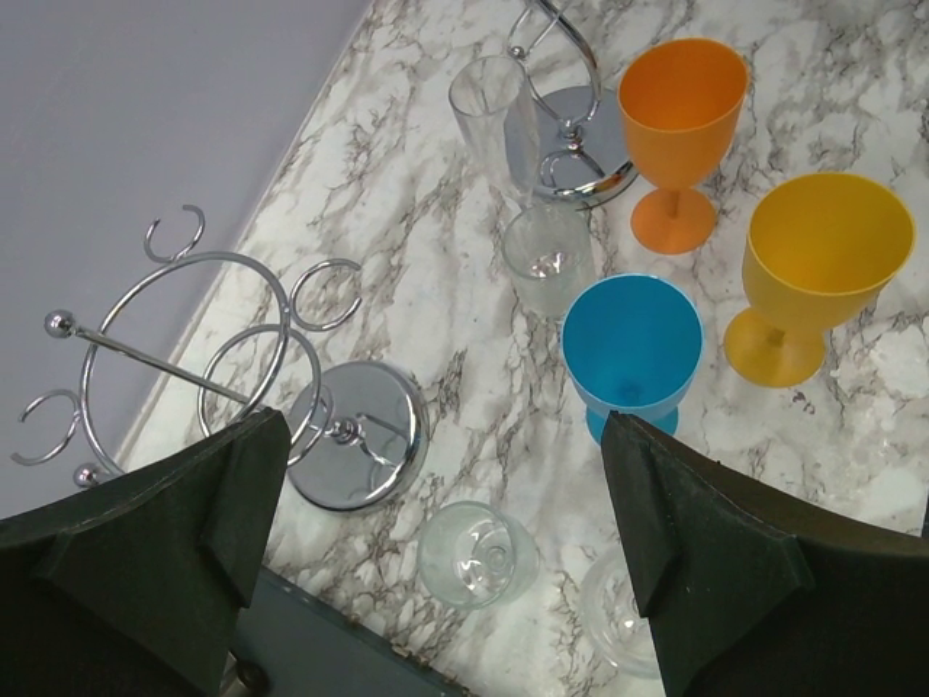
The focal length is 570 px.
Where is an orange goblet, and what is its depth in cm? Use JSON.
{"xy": [682, 90], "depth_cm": 42.8}
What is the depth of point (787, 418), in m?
0.446
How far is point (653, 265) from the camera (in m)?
0.525
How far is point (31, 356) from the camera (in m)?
0.527
